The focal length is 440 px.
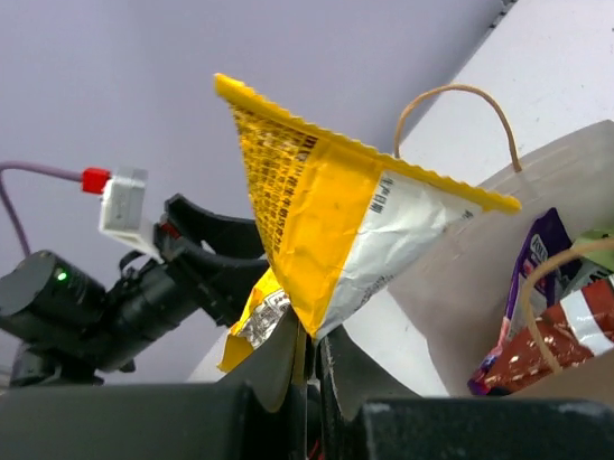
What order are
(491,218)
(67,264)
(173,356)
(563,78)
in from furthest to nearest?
(173,356), (563,78), (491,218), (67,264)

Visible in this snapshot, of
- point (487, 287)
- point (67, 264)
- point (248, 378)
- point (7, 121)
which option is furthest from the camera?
point (7, 121)

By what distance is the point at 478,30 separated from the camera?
0.86 m

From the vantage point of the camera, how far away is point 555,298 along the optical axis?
386mm

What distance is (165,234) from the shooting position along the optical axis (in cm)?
36.7

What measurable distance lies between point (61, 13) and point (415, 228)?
0.60 meters

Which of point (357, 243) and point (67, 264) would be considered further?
point (67, 264)

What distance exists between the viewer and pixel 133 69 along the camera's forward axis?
1.973 ft

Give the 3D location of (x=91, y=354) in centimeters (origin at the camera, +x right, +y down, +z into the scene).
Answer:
(-17.7, 10.2, 35.8)

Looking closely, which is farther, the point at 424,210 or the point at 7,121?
the point at 7,121

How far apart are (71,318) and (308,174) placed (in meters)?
0.30

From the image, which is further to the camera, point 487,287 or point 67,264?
point 487,287

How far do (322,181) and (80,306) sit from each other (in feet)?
0.98

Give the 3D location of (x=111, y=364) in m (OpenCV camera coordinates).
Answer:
(-0.165, 0.113, 0.368)

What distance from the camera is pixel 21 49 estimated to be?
1.754ft

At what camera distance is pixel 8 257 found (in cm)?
61.6

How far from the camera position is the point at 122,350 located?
1.195 ft

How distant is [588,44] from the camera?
2.152 feet

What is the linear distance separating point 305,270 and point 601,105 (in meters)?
0.66

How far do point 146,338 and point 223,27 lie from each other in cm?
46.4

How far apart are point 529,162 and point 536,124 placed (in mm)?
377

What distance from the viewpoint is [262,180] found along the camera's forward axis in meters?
0.10

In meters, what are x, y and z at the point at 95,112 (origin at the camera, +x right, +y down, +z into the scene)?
(-0.282, -0.157, 0.598)
